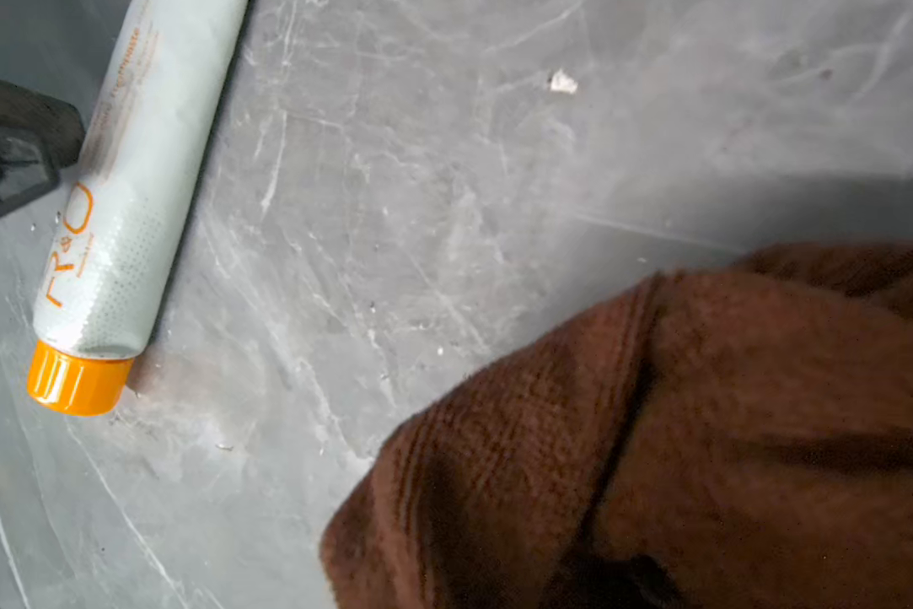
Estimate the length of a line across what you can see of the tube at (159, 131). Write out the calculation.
Actual size: about 3.6 cm
Edges: (94, 112), (208, 146)
Size in pixels = sqrt((208 - 94)^2 + (146 - 112)^2) = 119 px
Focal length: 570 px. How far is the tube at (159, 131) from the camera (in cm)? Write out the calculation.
Depth = focal length * actual size / size in pixels = 570 * 3.6 / 119 = 17.2 cm
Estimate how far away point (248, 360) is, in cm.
17.3
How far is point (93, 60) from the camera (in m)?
0.211
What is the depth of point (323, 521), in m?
0.160
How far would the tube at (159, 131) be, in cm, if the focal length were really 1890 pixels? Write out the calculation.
Depth = focal length * actual size / size in pixels = 1890 * 3.6 / 119 = 57.2 cm
